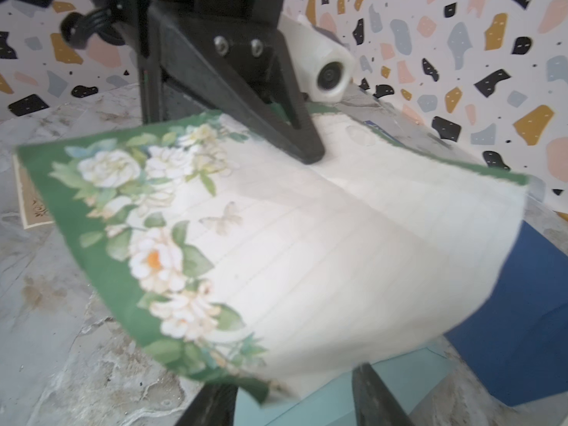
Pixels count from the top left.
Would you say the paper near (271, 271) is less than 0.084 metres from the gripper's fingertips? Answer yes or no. yes
